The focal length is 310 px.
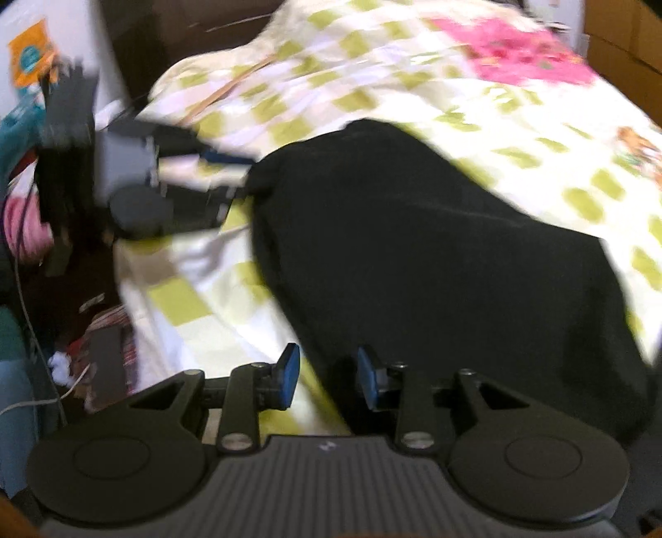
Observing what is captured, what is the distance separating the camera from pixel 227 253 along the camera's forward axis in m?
0.271

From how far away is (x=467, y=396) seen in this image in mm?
71

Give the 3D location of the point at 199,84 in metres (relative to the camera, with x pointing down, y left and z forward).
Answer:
(-0.388, 0.252, 0.484)

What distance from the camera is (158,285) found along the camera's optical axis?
233mm

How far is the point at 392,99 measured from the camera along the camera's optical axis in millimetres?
387

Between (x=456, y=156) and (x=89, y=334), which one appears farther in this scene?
(x=89, y=334)

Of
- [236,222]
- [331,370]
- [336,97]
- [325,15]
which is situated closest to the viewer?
[331,370]

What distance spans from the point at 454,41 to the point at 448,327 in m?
0.655

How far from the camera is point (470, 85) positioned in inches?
14.43

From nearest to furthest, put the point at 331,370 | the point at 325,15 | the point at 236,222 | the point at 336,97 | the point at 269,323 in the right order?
the point at 331,370 < the point at 269,323 < the point at 236,222 < the point at 336,97 < the point at 325,15

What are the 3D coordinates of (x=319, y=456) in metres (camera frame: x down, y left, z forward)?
(0.033, 0.001, 0.051)

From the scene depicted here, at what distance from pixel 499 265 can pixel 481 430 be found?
188 mm

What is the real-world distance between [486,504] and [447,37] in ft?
2.495

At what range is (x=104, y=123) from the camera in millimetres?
556

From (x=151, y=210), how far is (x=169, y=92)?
0.480m

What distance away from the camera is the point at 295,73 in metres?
0.477

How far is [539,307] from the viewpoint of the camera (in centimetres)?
18.8

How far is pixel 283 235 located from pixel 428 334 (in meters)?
0.133

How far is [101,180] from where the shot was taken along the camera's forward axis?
15.5 centimetres

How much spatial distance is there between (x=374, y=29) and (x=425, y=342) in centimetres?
60.8

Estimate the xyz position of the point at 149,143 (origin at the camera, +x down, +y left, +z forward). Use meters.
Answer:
(-0.106, 0.138, 0.195)

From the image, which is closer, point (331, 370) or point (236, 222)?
point (331, 370)

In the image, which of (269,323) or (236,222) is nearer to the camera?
(269,323)
